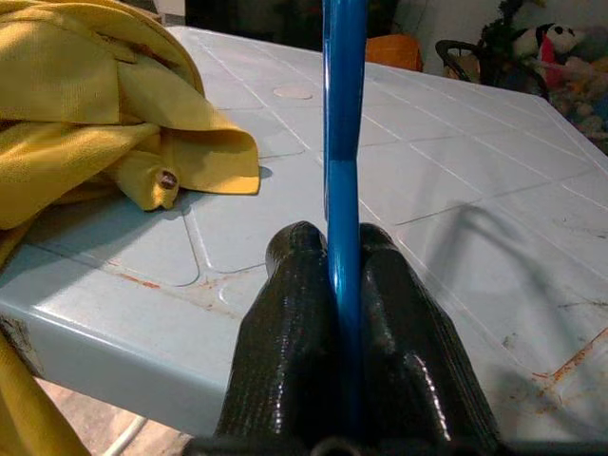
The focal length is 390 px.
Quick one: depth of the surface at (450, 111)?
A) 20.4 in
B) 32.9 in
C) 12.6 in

A

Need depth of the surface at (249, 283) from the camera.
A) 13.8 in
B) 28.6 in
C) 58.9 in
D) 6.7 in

D

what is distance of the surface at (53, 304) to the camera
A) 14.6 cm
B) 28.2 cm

A

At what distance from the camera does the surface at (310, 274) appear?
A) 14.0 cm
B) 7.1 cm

B

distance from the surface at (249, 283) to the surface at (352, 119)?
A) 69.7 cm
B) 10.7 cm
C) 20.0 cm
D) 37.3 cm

B

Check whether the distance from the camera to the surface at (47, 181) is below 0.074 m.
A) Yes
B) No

B

